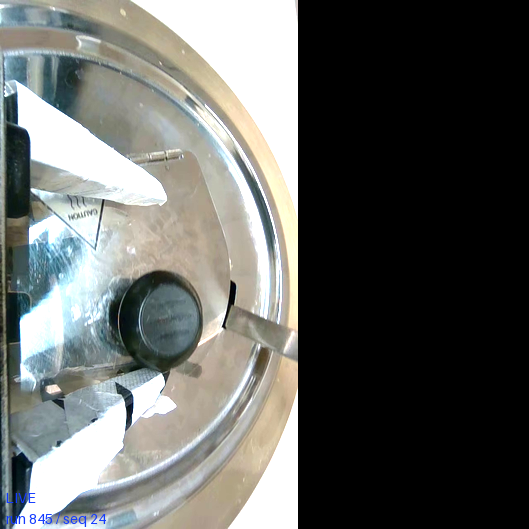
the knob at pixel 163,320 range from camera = 11.0 centimeters.
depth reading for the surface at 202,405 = 14.3 centimeters.
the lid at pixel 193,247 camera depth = 14.6 centimeters.
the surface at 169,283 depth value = 11.3 centimeters.
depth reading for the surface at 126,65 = 14.9 centimeters.
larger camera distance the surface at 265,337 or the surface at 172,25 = The surface at 172,25.
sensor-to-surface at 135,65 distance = 15.2 centimeters.
